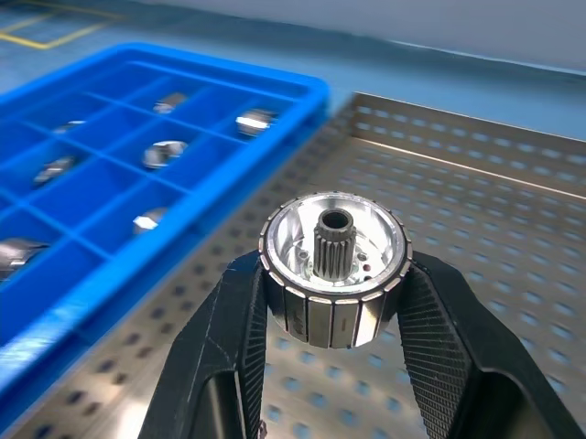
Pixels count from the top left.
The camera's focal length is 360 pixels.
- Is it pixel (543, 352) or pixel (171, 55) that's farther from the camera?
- Pixel (171, 55)
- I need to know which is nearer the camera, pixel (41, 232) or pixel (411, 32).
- Pixel (41, 232)
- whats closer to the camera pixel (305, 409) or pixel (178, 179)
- Pixel (305, 409)
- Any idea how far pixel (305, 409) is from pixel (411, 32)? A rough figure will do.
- 54 centimeters
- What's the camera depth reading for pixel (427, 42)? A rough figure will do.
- 54 centimeters
